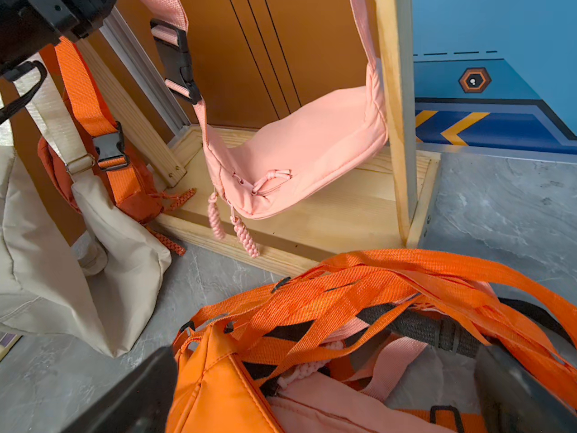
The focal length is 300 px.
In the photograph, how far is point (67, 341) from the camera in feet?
1.829

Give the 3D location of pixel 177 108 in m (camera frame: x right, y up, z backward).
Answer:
(-0.299, 0.279, -0.860)

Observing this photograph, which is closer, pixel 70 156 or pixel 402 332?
pixel 402 332

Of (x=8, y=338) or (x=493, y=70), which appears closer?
(x=493, y=70)

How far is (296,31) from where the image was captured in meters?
0.516

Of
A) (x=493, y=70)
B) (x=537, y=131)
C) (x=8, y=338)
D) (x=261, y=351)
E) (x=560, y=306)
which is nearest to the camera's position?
(x=560, y=306)

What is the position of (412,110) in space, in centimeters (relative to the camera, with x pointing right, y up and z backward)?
(12.8, 10.2, -29.2)

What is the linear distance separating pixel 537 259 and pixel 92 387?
636mm

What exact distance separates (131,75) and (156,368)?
33.25 inches

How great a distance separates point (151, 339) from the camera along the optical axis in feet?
1.645

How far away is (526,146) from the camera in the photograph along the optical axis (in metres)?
0.474

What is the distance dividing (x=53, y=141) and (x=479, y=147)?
0.678 m

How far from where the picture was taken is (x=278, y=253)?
0.445m

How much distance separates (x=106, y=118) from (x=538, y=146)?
2.232 ft

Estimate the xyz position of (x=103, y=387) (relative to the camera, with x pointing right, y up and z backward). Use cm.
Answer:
(-25.5, -22.0, -48.7)

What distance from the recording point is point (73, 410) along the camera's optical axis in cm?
48.3

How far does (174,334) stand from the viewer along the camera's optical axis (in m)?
0.492

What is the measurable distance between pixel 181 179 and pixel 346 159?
0.494 metres

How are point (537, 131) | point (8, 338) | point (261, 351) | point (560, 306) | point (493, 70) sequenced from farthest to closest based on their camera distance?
point (8, 338)
point (537, 131)
point (493, 70)
point (261, 351)
point (560, 306)

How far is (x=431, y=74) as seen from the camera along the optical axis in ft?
1.510

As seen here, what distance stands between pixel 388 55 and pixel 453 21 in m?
0.255

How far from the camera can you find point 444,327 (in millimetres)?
302
